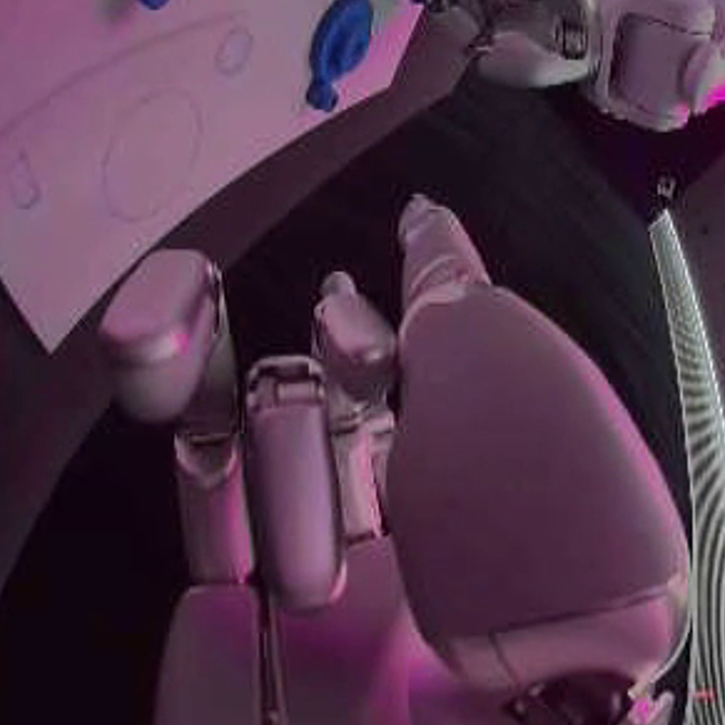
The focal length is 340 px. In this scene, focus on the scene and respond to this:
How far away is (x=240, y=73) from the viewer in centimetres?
16.8

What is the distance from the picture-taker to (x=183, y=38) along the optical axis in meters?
0.120

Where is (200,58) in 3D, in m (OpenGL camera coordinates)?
(-0.089, 0.119, -0.136)

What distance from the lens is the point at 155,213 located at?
181 millimetres

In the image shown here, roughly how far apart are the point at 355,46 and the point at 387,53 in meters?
0.121

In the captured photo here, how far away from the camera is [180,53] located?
124 mm

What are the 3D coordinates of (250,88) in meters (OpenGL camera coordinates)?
(-0.078, 0.136, -0.184)

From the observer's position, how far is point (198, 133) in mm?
173

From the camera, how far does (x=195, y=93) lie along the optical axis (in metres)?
0.151

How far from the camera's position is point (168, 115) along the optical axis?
0.144 m

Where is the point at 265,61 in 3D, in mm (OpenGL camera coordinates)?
(-69, 148, -178)

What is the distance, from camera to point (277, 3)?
150mm

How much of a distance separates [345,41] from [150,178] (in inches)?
6.00

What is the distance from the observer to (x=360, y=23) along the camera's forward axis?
0.200 m
